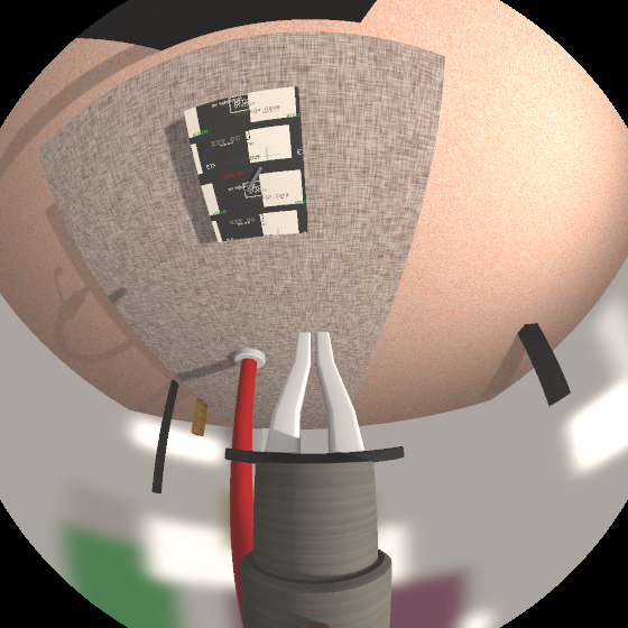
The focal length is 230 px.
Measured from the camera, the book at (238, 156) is 222 mm away.
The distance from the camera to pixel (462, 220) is 935 mm.
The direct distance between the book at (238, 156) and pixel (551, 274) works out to 2346 mm.
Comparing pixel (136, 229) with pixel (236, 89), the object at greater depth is pixel (136, 229).
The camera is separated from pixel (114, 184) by 232 mm.
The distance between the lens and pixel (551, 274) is 1167 mm.
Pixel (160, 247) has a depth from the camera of 343 mm.
